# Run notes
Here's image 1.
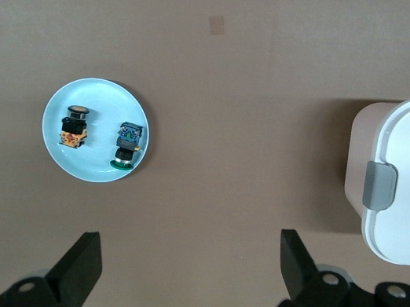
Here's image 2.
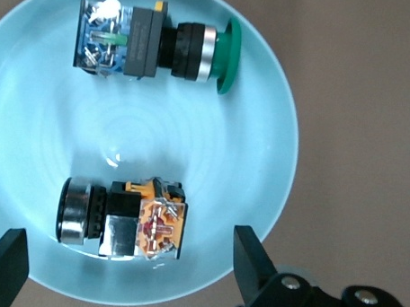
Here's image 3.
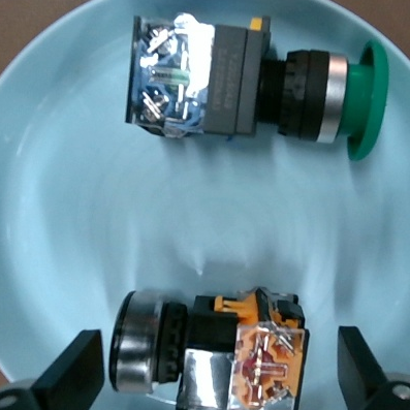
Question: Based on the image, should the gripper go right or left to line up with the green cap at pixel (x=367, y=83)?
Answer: Right

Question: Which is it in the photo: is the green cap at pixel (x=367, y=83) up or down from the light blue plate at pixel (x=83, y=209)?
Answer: Up

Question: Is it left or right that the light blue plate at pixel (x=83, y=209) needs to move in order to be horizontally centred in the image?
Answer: Right

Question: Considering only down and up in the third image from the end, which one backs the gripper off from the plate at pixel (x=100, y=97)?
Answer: Down

